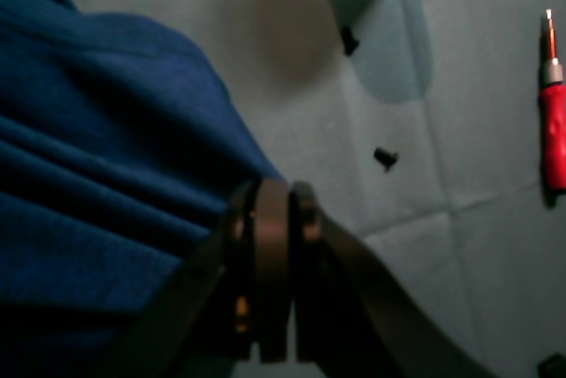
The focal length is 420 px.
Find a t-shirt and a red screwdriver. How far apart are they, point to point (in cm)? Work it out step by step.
T-shirt: at (29, 151), depth ≈ 16.8 cm
Red screwdriver: at (560, 167), depth ≈ 31.6 cm
Gap in the image plane ≈ 31.6 cm
Depth gap = 31.6 − 16.8 = 14.8 cm
Total distance = √(gap in the image plane² + depth gap²) = √(31.6² + 14.8²) = 34.9 cm
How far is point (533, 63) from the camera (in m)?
0.329
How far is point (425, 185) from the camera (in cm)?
27.6
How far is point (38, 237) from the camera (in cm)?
16.4
